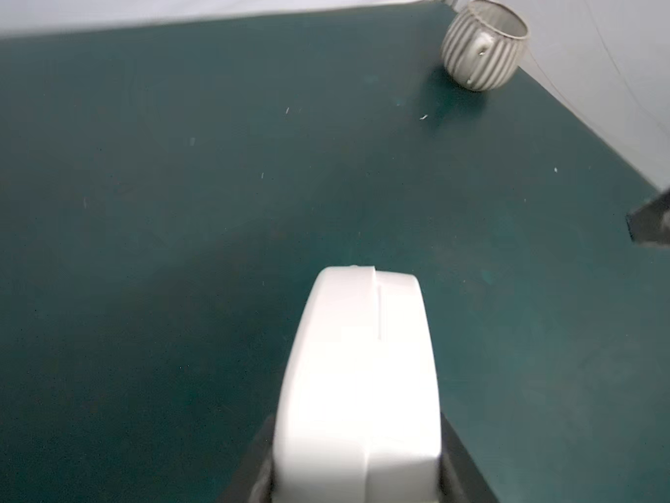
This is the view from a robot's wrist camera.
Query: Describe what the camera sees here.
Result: A smooth white object sits at the bottom centre in front of a dark green surface, with a small ribbed cup near the top right and part of a dark object at the right edge.
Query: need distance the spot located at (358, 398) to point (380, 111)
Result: 34.0 centimeters
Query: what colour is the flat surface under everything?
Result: The surface is dark green.
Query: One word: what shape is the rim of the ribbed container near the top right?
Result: Round
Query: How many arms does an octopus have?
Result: An octopus has eight arms.
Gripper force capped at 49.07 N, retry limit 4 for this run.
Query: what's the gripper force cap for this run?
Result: 49.07 N
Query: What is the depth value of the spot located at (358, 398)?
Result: 7.4 centimeters
